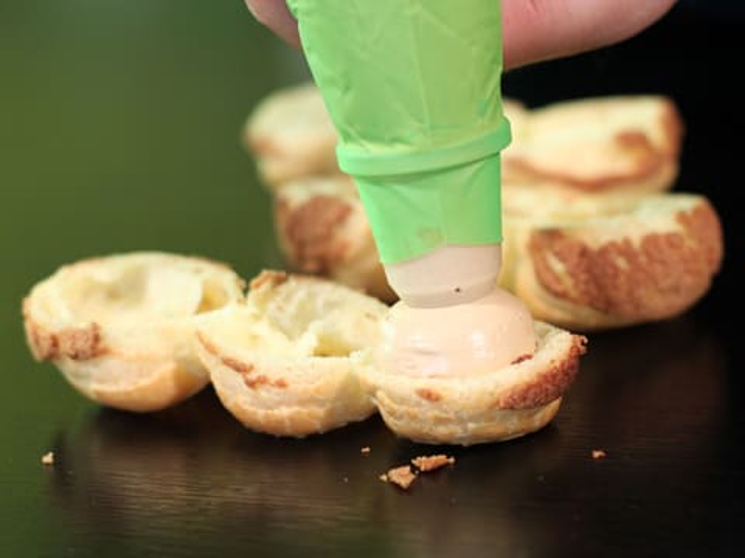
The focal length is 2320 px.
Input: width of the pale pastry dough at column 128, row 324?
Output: 46 mm
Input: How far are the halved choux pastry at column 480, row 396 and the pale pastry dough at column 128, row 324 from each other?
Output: 89 mm
